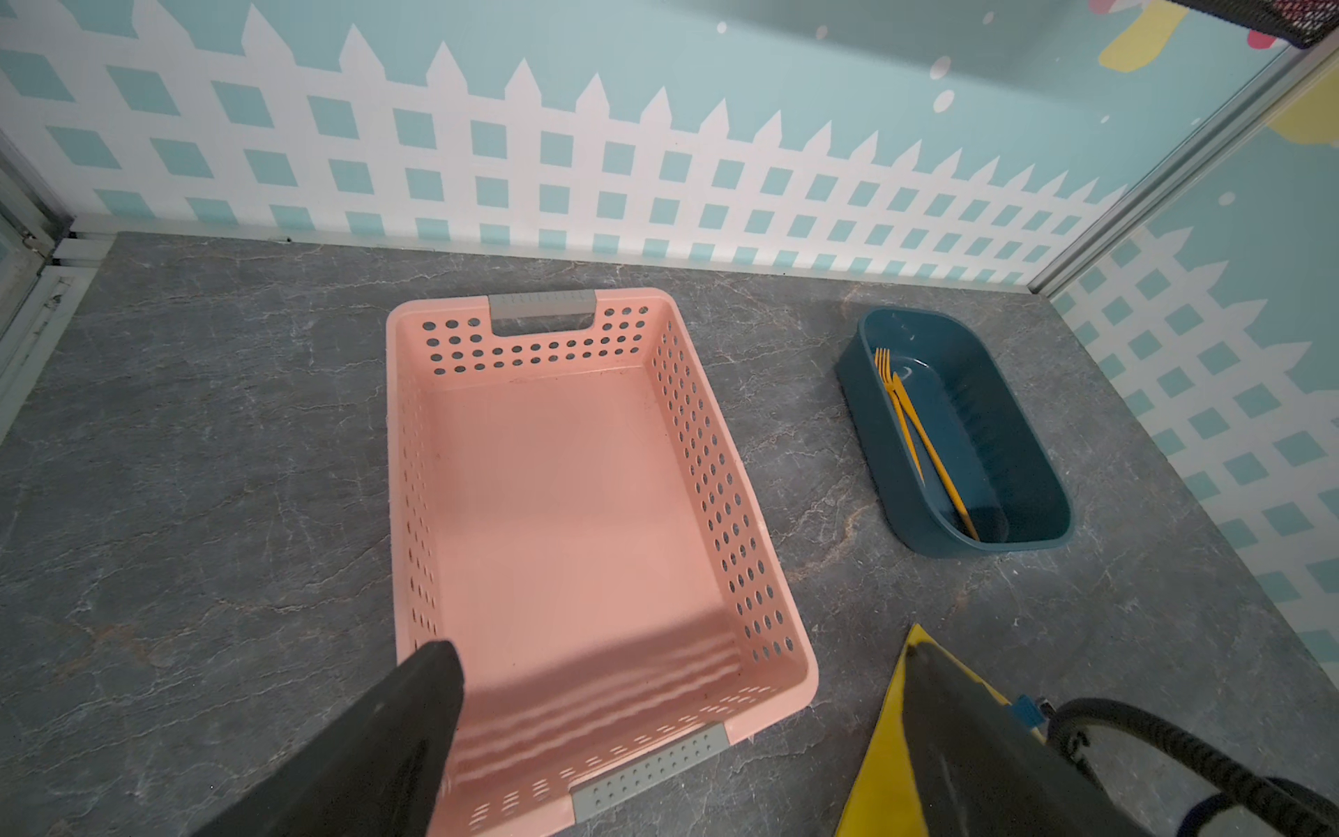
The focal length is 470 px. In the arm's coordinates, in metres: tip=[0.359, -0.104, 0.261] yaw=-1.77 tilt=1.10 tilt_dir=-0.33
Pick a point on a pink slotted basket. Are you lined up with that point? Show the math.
Pink slotted basket: at (406, 434)
Spot straight below the gripper: (572, 733)
Gap right in the image ≈ -0.125 m
Gap up in the image ≈ 0.143 m
Image right, in the arm's axes = (cos(yaw), sin(yaw)) = (cos(-1.77), sin(-1.77)) = (-0.198, -0.980)
Image up, in the arm's axes = (-sin(yaw), cos(yaw)) = (0.980, -0.198)
Move = gap right × image right + gap up × image up = -0.125 × (-0.198, -0.980) + 0.143 × (0.980, -0.198) = (0.165, 0.094) m
Goal = tip + move = (0.359, -0.104) + (0.165, 0.094) = (0.524, -0.010) m
Distance to move = √(0.165² + 0.094²) = 0.190 m
Lined up (within 0.02 m)? 0.190 ≥ 0.02, so no
